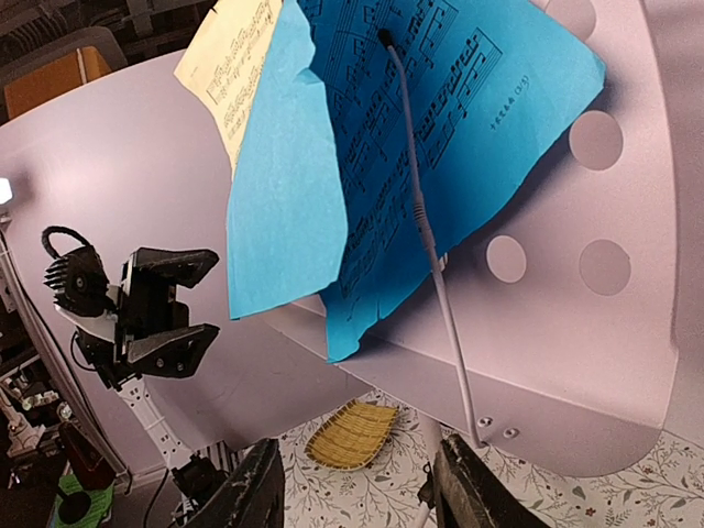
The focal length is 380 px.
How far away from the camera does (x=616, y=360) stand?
0.106 meters

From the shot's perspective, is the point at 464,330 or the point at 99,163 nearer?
the point at 464,330

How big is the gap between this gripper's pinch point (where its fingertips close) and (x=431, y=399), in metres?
0.074

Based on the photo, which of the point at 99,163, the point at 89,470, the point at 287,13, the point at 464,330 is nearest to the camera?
the point at 287,13

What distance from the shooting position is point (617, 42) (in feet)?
0.259

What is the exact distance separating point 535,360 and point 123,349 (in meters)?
0.307

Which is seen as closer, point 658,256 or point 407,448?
point 658,256

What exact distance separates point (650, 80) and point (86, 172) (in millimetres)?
889

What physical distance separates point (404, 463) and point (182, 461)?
435mm

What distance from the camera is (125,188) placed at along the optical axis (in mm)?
695

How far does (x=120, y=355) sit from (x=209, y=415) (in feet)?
2.213

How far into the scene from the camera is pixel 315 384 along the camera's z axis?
3.107 feet

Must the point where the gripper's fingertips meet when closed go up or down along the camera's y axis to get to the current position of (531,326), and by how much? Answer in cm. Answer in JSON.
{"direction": "up", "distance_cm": 2.6}

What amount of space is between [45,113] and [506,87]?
35.80 inches

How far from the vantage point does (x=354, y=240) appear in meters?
0.215

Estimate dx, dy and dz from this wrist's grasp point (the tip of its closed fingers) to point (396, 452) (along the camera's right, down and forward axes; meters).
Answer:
(0.087, 0.345, 0.615)

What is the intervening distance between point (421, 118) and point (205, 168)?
2.349ft

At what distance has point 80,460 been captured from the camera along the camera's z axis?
0.709 meters

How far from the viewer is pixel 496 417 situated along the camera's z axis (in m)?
0.135

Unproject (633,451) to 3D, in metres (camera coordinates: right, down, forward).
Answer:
(0.096, 0.065, 0.092)

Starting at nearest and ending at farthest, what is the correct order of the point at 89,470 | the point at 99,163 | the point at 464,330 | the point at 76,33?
1. the point at 464,330
2. the point at 99,163
3. the point at 89,470
4. the point at 76,33

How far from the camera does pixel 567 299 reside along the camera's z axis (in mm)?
121

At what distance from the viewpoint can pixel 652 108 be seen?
7.8cm

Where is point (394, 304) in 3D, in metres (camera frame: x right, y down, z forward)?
(0.018, 0.019, 0.167)

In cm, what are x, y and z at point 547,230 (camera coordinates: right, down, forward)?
(6.9, -1.1, 12.2)

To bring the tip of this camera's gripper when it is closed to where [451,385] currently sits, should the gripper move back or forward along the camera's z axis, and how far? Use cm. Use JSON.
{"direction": "forward", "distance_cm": 7.2}

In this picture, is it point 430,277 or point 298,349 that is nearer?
point 430,277
